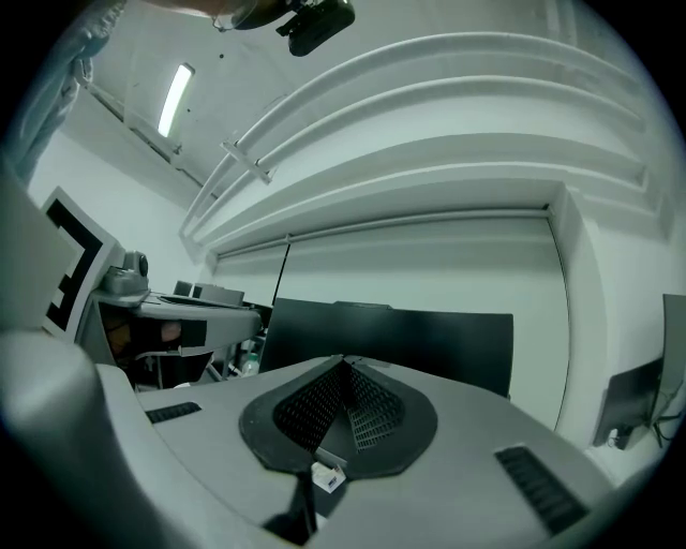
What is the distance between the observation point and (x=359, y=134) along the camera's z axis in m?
0.85

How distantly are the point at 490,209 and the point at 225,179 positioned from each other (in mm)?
3670

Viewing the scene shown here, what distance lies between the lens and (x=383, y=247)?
87.5cm

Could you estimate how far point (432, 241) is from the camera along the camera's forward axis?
750 mm

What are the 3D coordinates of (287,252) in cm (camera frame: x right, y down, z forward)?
(-46.5, -19.0, 128.0)

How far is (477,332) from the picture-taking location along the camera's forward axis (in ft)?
0.65

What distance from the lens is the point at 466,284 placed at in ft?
2.02

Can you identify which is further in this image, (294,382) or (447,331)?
(447,331)

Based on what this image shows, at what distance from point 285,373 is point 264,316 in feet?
4.15

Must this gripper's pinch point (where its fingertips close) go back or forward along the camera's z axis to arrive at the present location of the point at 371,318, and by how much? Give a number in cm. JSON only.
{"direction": "forward", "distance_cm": 18.4}

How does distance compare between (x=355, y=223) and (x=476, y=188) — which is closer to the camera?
(x=476, y=188)

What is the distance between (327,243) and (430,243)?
0.65 meters

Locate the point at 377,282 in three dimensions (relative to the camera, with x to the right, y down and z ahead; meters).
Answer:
(0.172, 0.036, 0.825)

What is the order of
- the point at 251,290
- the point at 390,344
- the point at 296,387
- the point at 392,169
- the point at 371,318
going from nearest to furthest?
the point at 296,387, the point at 390,344, the point at 371,318, the point at 392,169, the point at 251,290

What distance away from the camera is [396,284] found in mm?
775

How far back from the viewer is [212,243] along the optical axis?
6.585 feet

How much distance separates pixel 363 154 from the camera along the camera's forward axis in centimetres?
75.6

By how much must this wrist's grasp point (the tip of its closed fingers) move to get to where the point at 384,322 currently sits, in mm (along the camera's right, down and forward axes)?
(77, 29, 170)

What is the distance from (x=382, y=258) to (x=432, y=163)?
1.910ft

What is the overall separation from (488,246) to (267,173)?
139.8 cm

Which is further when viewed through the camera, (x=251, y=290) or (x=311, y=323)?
(x=251, y=290)

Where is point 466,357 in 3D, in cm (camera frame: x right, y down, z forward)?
(18.1, 12.2, 19.2)

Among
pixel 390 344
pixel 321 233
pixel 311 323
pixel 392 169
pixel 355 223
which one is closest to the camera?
pixel 390 344

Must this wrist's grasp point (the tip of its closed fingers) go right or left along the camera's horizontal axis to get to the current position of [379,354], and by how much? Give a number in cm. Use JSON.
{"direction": "right", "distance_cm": 6.7}

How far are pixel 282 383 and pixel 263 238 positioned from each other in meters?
1.60

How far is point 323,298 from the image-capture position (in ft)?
3.14

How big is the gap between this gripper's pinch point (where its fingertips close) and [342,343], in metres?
0.20
